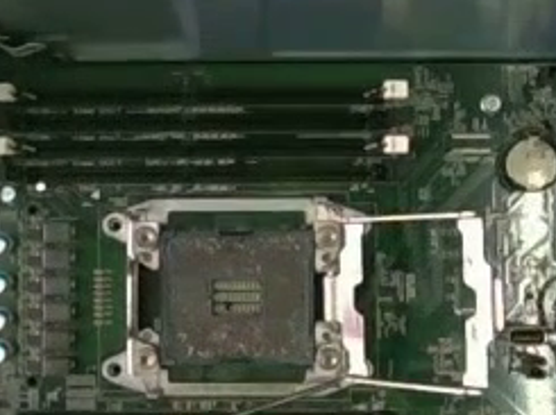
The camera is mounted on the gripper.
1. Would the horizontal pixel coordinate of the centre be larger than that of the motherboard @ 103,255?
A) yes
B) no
A) yes
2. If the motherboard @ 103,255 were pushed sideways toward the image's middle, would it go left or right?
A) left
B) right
B) right
